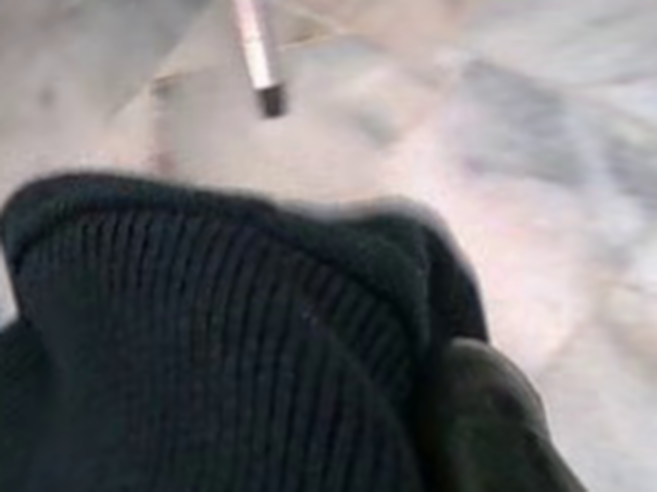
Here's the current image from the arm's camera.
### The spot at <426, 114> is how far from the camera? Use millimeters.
approx. 970 millimeters

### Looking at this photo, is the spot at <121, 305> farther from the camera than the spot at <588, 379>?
no

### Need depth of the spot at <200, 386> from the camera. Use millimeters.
approx. 69 millimeters

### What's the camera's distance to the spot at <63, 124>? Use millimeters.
approx. 1096 millimeters

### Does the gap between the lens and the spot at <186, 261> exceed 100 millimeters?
no

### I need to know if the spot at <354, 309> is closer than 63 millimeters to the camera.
no

